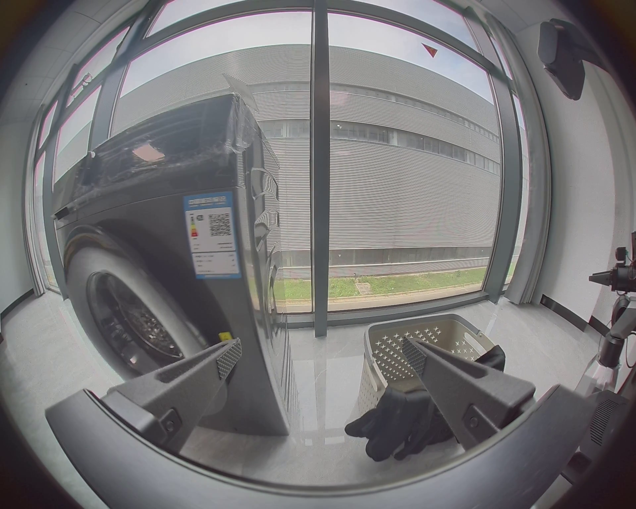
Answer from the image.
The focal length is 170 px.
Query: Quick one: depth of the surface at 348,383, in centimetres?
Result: Roughly 60.6 cm.
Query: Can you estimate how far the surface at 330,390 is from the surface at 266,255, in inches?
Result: About 24.3 in apart.
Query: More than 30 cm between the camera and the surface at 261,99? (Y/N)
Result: Y
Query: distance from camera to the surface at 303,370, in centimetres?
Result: 67.2 cm or so.
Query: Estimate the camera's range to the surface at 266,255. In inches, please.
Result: Somewhere near 12.8 in.
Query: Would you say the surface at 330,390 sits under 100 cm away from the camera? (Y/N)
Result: Y
